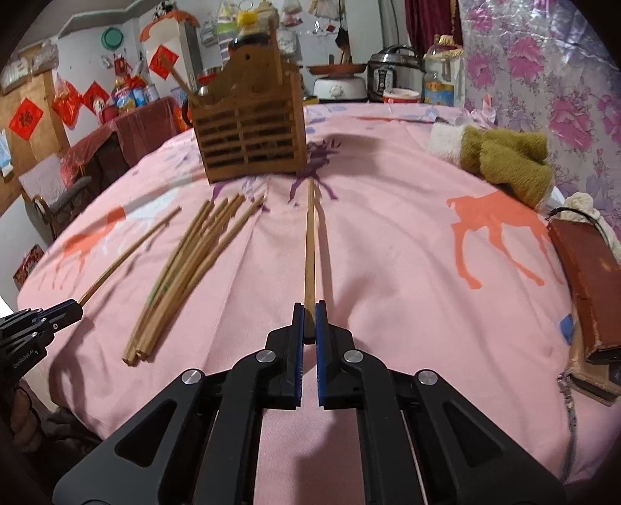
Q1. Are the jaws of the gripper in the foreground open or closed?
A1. Nearly closed, around a stick.

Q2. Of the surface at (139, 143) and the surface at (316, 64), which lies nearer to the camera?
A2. the surface at (139, 143)

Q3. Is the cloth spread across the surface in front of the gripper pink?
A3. Yes, it is pink.

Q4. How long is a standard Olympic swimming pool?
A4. A standard Olympic swimming pool is 50 metres long.

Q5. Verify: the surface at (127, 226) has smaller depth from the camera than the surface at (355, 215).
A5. no

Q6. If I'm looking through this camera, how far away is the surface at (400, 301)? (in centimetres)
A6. 14.6 centimeters

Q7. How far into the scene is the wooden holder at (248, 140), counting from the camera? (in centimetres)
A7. 27.7 centimeters

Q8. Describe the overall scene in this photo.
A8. A black gripper reaches over a cloth-covered surface with orange and purple animal prints, holding a thin wooden stick near a loose group of similar sticks and a slatted wooden holder. Part of another black gripper is at the left edge with a stick, and a fuzzy green and white item and a brown leather-like item lie on the right. Behind are kitchen items, red decorations on the wall and a floral curtain.

